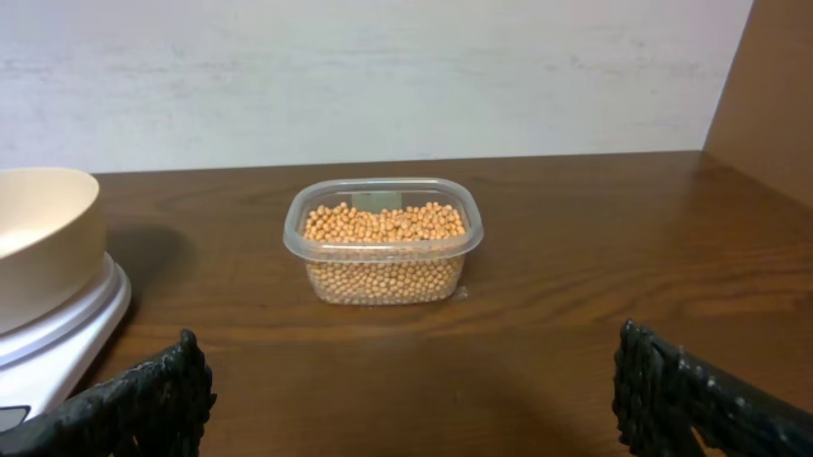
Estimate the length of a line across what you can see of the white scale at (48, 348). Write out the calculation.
Actual size ≈ 5.0 cm
Edges: (37, 318), (81, 376)
Size in pixels = √((81 − 37)² + (376 − 318)²) = 73 px
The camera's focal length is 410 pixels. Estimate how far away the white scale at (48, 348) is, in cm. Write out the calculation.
Depth = focal length × actual size / size in pixels = 410 × 5.0 / 73 = 28.1 cm
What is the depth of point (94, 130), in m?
0.542
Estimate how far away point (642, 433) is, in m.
0.079
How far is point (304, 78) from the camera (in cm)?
54.0
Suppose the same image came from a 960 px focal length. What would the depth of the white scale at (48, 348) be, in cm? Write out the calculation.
Depth = focal length × actual size / size in pixels = 960 × 5.0 / 73 = 65.8 cm
